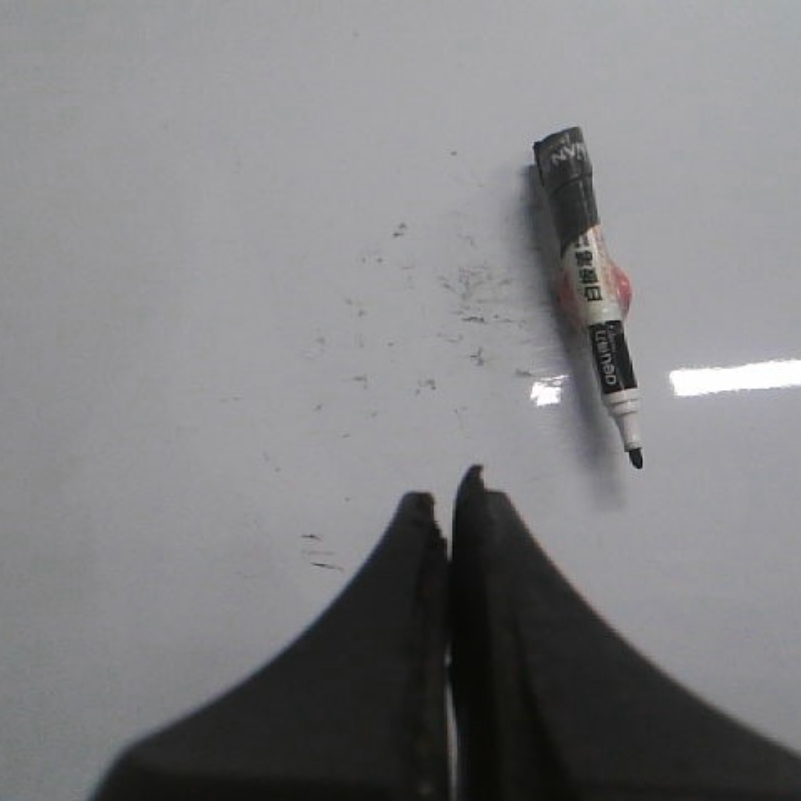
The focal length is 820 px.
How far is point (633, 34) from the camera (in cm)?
36.3
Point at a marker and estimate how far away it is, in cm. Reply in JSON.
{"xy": [596, 291], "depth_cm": 32.1}
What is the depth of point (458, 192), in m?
0.355
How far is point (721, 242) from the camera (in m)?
0.353
